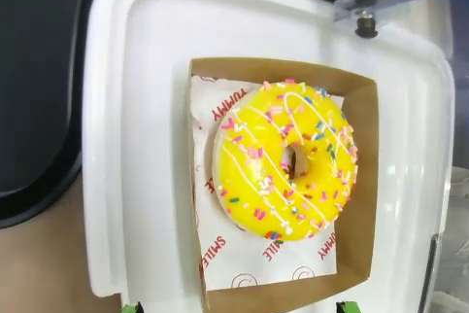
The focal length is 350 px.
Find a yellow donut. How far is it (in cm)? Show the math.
Position in the image: (279, 203)
Endpoints: (284, 82), (284, 239)
Size in the image = 239 - 82 = 157 px
Physical size ≈ 8.9 cm
Distance from the camera = focal length × physical size / size in the image = 350 × 8.9 / 157 = 19.8 cm
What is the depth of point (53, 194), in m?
0.155
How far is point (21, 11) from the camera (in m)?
0.137
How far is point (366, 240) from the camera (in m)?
0.241
